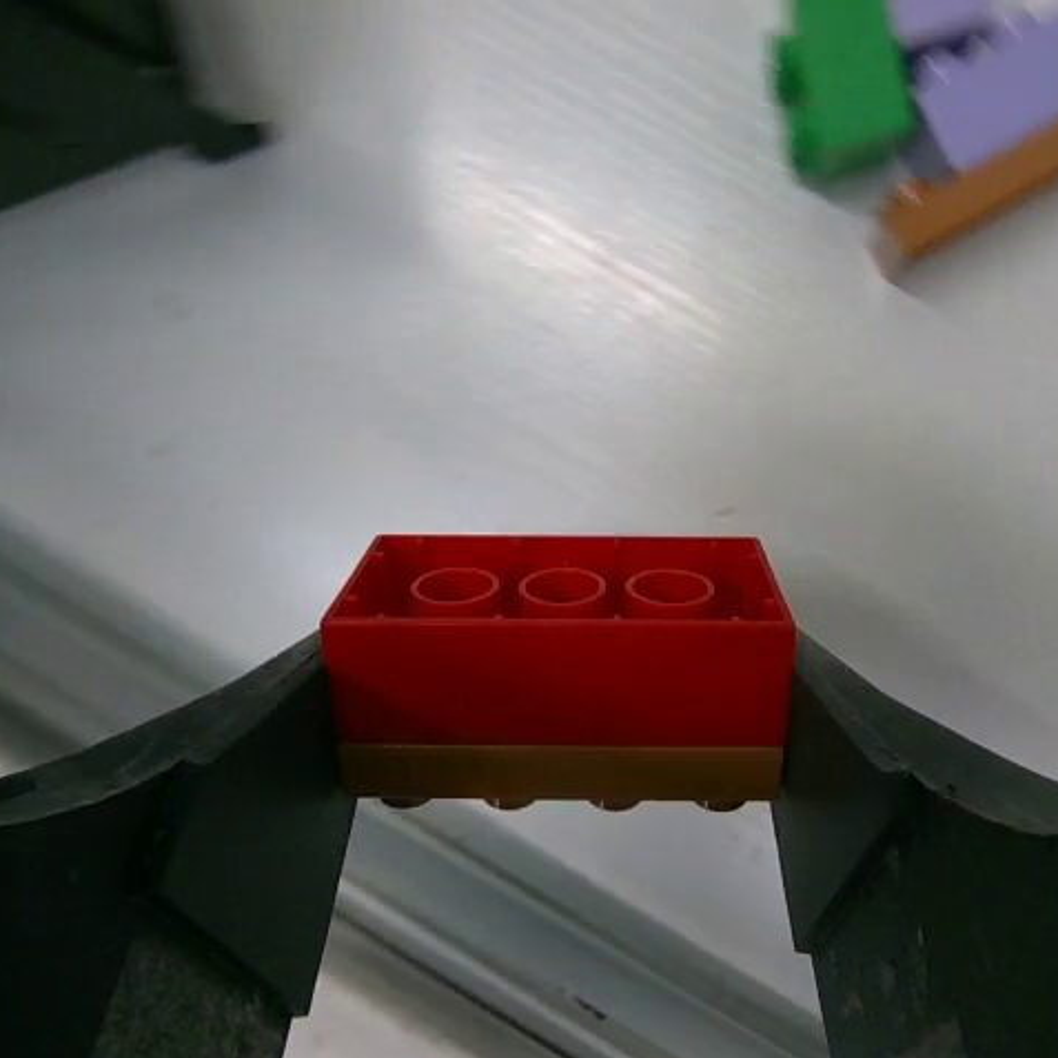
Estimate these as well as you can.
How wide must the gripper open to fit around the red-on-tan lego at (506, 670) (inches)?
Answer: 1.6
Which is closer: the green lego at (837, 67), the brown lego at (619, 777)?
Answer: brown lego
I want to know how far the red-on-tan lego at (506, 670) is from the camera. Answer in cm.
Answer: 11.7
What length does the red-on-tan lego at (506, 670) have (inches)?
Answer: 2.5
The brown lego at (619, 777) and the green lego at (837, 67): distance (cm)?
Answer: 15.0
